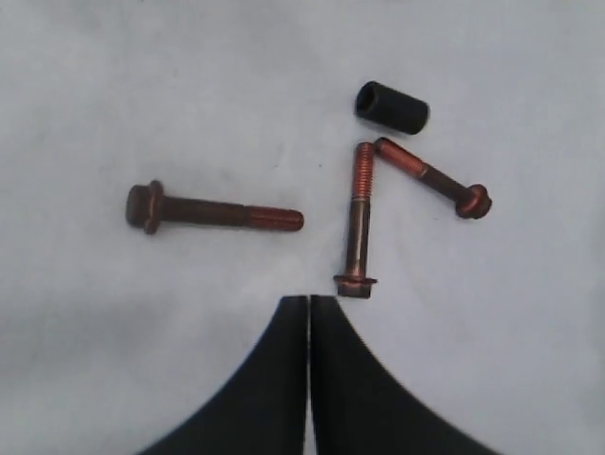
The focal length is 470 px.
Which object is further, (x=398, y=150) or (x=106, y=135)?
(x=398, y=150)

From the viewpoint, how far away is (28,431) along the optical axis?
0.167m

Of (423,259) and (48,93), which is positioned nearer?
(48,93)

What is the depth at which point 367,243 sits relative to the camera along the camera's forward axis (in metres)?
0.220

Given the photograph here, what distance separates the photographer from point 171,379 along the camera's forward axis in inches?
7.40

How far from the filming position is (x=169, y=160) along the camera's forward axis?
186 millimetres

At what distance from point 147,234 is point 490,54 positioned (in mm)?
211

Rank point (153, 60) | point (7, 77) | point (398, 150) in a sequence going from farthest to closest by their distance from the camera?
point (398, 150) → point (153, 60) → point (7, 77)

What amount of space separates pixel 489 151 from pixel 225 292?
0.551 ft

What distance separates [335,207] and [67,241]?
112mm

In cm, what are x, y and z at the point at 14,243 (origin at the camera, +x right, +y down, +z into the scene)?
(-9.8, 0.5, 16.4)

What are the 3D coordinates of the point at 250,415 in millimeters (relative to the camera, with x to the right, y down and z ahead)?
(-7, 27, 69)

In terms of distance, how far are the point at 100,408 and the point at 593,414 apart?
0.293m

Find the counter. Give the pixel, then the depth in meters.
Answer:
(93, 360), 0.176 meters

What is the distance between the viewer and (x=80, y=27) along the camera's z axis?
17.1 centimetres

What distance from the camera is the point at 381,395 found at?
0.075m

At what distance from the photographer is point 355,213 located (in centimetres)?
21.9

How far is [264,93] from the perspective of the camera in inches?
8.04
